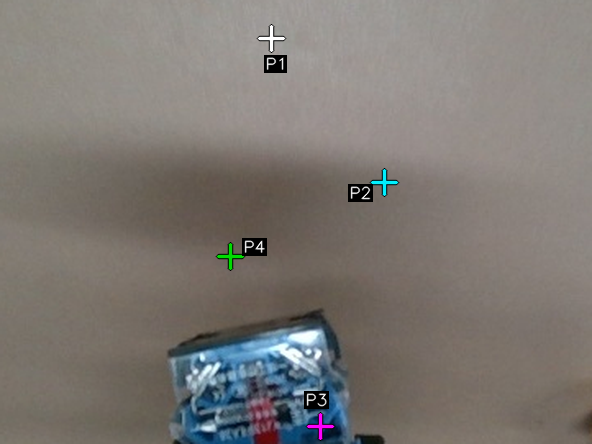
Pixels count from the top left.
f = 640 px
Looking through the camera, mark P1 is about 9.1 inches away.
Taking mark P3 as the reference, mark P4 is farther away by 4.6 inches.
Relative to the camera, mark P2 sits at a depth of 9.5 inches.
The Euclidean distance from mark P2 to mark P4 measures 2.6 inches.
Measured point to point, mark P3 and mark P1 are 5.9 inches apart.
